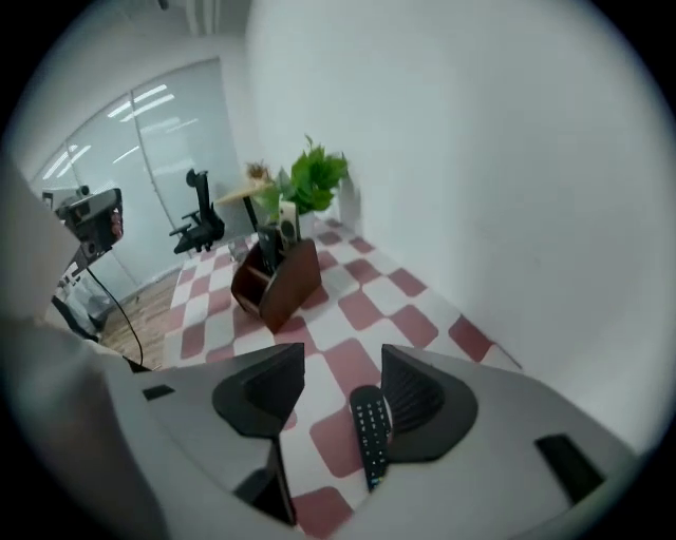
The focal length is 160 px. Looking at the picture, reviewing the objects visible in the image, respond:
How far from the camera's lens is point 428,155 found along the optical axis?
8.70 inches

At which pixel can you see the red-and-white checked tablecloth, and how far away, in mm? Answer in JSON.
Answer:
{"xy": [364, 305], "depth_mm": 321}

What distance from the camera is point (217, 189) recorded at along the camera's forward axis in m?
1.537

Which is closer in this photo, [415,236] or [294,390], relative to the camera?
[294,390]

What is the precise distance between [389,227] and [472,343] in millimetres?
314

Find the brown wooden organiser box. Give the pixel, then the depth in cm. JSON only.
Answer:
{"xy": [280, 280], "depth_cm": 25.1}

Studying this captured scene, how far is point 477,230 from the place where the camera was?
20.5 centimetres

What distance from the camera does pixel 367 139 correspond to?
0.313 metres

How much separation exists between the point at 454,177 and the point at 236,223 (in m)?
2.292

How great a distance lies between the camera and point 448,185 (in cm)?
21.7

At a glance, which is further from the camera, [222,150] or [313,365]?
[222,150]

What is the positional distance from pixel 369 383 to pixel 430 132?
0.414 m

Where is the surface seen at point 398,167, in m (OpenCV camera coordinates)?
(0.116, -0.209, 0.284)

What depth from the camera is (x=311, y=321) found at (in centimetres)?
29.7

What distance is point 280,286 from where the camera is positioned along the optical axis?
0.837 ft

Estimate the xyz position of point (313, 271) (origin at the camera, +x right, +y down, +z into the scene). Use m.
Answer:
(-0.059, 0.004, 0.327)

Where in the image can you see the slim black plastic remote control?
(369, 432)

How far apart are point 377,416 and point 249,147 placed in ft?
7.732

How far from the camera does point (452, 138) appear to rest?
6.76 inches

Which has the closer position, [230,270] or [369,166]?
[369,166]
